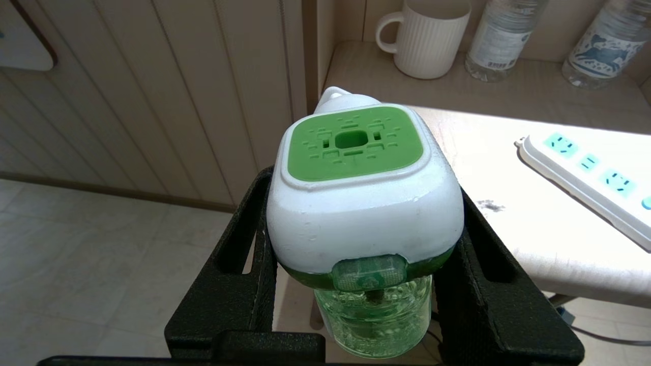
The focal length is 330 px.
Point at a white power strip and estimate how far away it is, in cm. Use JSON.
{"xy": [568, 163], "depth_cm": 37.0}
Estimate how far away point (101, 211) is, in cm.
126.0
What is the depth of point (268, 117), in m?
0.787
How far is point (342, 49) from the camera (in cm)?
54.3
